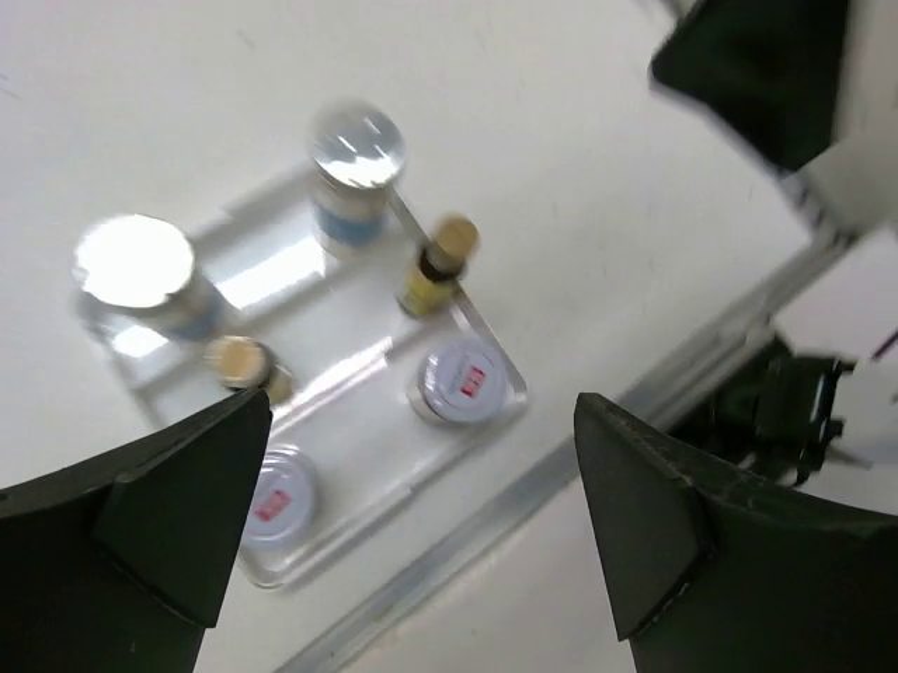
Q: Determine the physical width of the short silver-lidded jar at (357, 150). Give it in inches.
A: The breadth of the short silver-lidded jar at (357, 150) is about 2.2 inches.
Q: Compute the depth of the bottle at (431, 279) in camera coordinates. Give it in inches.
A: The distance between the camera and the bottle at (431, 279) comes out to 15.3 inches.
